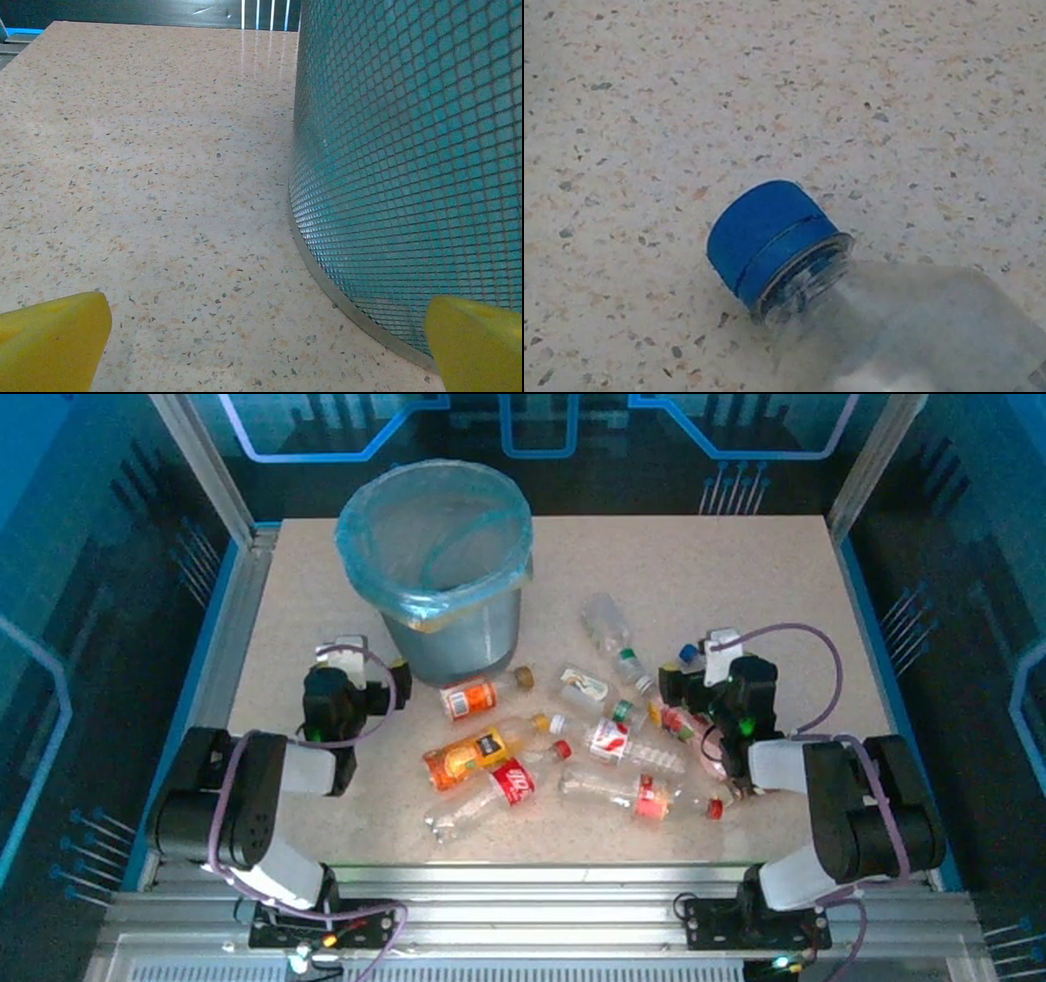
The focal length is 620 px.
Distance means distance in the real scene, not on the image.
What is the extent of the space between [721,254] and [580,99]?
0.098 metres

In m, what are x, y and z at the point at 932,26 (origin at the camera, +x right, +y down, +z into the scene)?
(0.060, -0.069, 0.252)

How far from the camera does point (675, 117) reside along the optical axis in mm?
215

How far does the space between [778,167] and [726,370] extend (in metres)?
0.069

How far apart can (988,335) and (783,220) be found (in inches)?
1.98

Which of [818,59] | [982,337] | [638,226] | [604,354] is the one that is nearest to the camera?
[982,337]

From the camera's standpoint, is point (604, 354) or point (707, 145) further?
point (707, 145)

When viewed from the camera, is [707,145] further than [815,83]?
No

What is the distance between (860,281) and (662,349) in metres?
0.061

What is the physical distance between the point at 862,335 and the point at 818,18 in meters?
0.157

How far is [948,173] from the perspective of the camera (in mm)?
211

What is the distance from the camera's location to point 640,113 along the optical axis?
214 mm

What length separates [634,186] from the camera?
0.198 metres

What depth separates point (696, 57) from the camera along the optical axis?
0.759 feet

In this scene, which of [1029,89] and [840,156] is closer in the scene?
[840,156]

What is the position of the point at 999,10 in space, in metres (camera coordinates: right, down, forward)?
(0.090, -0.078, 0.261)

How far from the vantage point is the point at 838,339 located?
0.131 metres

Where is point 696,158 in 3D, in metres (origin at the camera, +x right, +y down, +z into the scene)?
(-0.030, -0.013, 0.206)

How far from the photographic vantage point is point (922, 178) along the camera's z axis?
0.687ft

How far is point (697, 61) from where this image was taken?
0.231 m

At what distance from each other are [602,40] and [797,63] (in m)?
0.076

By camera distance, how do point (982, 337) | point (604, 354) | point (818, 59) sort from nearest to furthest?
point (982, 337)
point (604, 354)
point (818, 59)

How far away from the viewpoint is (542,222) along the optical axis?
188 mm
